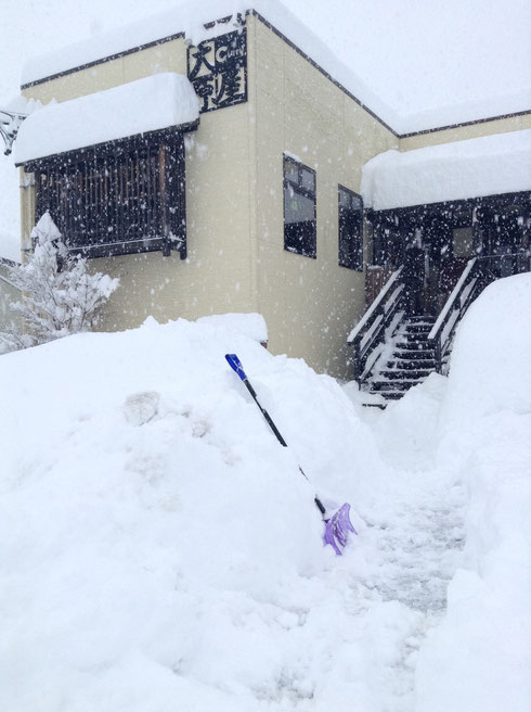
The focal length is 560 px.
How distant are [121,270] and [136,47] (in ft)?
13.5

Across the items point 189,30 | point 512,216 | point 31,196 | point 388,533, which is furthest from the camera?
point 512,216

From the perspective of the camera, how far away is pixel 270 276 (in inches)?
379

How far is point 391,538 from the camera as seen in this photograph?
14.6ft

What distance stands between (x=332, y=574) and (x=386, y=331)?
8.75 meters

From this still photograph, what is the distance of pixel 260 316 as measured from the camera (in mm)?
9203

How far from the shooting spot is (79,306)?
9.88 meters

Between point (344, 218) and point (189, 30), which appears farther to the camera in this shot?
point (344, 218)

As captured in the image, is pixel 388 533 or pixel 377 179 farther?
pixel 377 179

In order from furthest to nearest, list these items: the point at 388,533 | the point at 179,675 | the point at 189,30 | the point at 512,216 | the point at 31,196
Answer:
the point at 512,216 → the point at 31,196 → the point at 189,30 → the point at 388,533 → the point at 179,675

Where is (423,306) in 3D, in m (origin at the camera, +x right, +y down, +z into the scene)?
(4.00, -1.25, 14.19)

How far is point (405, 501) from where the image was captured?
5.33m

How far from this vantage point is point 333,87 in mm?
11742

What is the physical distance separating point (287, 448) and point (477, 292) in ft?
31.2

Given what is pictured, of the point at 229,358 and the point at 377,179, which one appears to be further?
the point at 377,179

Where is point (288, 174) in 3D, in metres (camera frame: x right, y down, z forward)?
(0.43, -3.35, 10.34)

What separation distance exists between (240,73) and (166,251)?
10.5ft

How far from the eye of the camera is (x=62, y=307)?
9.82m

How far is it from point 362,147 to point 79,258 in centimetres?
717

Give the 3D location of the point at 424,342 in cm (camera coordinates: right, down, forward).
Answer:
(326, -28, 1150)

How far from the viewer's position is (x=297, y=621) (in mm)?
3127

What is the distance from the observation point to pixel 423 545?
14.1ft

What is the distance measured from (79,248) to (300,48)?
18.2ft
